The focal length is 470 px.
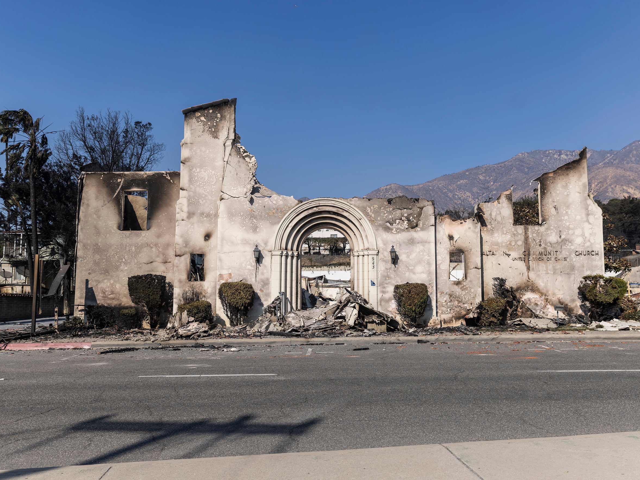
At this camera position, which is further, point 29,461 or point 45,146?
point 45,146

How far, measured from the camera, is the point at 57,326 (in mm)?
16327

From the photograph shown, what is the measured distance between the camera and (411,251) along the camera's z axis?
17.4 metres

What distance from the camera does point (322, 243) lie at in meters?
60.1

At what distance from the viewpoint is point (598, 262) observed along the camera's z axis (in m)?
17.9

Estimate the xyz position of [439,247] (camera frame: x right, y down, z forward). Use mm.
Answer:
(4492, 297, 17579)

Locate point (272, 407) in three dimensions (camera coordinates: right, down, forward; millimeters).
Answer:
(-622, 2185, 6107)

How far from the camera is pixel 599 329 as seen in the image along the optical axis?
15.3 metres

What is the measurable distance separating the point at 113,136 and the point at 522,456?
1397 inches

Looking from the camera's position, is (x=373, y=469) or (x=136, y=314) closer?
(x=373, y=469)

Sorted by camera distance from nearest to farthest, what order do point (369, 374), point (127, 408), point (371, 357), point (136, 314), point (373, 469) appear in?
point (373, 469)
point (127, 408)
point (369, 374)
point (371, 357)
point (136, 314)

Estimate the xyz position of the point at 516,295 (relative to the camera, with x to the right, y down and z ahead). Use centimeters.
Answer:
(756, 212, 1794)

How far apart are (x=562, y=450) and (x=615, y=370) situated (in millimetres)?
5173

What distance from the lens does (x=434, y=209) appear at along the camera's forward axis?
17.8m

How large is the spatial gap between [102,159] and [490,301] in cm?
2869

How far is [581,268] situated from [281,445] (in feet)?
55.4

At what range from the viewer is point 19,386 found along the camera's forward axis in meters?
7.67

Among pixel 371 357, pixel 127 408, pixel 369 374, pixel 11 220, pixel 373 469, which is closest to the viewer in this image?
pixel 373 469

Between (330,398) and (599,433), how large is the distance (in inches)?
127

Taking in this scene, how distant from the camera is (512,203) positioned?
19.0m

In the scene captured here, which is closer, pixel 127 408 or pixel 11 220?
pixel 127 408

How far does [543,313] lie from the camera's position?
17800 millimetres

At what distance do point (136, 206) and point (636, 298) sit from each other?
22.1 m
